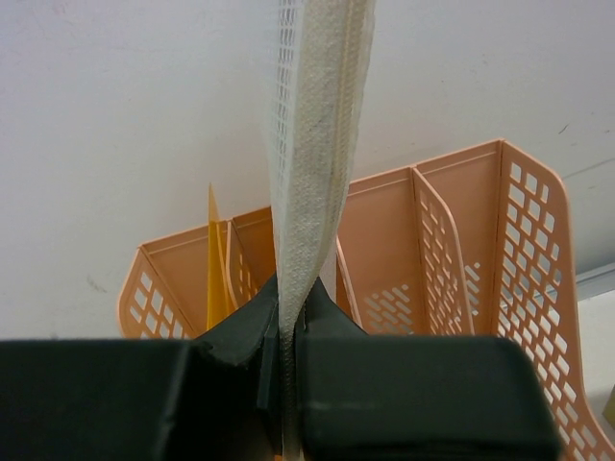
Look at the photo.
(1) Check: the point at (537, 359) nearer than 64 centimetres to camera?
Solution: Yes.
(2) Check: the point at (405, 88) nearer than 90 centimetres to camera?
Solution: Yes.
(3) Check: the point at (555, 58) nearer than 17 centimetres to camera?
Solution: No.
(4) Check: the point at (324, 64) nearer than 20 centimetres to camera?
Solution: Yes.
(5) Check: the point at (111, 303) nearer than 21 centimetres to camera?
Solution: No.
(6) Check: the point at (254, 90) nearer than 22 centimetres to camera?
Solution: No.
